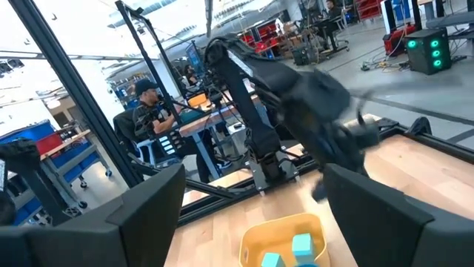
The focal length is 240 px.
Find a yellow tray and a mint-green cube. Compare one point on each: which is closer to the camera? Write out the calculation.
Yellow tray: pixel (267, 237), depth ~ 46.5 cm
Mint-green cube: pixel (304, 249), depth ~ 38.1 cm
Comparison: 38.1 < 46.5
Closer to the camera: mint-green cube
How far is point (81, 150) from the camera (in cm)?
393.4
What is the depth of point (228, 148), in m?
2.528
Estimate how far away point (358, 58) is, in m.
4.919
